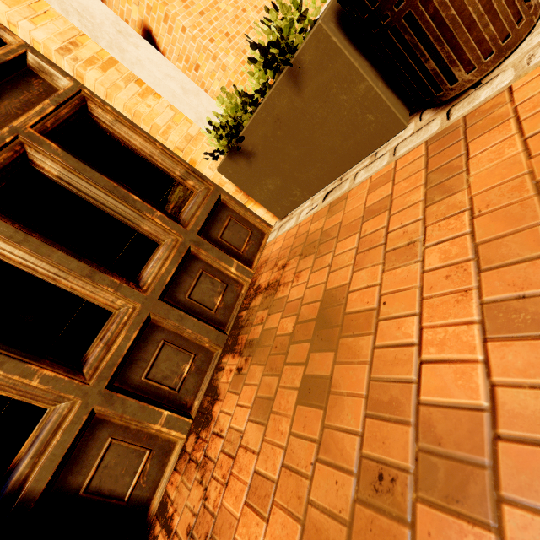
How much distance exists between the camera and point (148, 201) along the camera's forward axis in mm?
2600

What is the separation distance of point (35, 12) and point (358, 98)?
9.16ft

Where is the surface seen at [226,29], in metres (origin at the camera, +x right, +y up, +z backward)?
(-0.59, 3.25, -3.66)

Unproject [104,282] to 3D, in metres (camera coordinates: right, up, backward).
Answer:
(-1.29, -0.10, -2.10)

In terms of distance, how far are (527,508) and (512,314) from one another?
1.57ft

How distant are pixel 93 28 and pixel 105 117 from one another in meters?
0.73

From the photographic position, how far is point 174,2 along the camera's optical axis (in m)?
3.25

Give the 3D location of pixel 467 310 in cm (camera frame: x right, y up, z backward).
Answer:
(67, -14, -91)

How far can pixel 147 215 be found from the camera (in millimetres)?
2436

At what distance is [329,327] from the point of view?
144 centimetres

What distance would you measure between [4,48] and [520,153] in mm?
3612

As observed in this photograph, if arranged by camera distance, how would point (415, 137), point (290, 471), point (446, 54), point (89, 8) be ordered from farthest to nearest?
point (89, 8)
point (415, 137)
point (446, 54)
point (290, 471)

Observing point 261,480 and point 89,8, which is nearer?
point 261,480

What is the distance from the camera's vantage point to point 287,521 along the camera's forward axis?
1033mm

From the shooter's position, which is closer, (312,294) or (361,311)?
(361,311)

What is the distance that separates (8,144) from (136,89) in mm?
1181

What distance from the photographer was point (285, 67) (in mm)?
1748

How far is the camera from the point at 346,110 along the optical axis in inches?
71.2

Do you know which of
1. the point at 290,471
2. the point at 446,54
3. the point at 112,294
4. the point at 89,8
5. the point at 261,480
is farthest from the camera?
the point at 89,8

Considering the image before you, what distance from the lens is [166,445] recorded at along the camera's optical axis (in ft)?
6.82

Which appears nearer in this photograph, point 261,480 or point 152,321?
point 261,480

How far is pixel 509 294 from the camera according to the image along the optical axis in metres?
0.84

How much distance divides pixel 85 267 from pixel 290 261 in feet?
5.23
